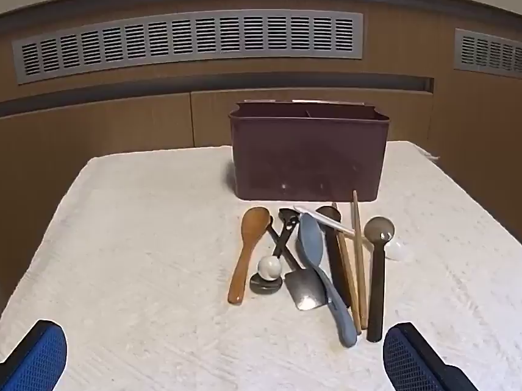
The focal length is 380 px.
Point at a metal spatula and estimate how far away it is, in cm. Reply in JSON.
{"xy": [302, 285], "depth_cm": 31.4}
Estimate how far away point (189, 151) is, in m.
0.599
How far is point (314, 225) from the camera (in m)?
0.367
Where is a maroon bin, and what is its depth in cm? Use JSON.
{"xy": [308, 151], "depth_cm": 41.1}
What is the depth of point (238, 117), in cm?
40.3
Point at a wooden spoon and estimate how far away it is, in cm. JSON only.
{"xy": [247, 251], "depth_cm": 35.2}
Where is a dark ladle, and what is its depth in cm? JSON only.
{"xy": [376, 282], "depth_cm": 30.2}
